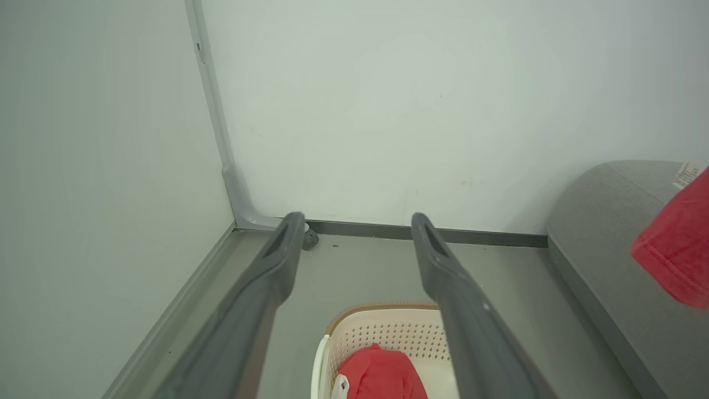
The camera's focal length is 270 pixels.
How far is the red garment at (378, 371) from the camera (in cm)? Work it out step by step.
Real span ≈ 13.5 cm
Edges: (339, 371), (416, 371)
Span in the image = 416 - 339 = 77 px
Distance from the camera = focal length · real span / span in the image = 270 · 13.5 / 77 = 47.3 cm
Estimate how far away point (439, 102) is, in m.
0.597
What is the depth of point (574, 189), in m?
0.647
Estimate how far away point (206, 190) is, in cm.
61.3
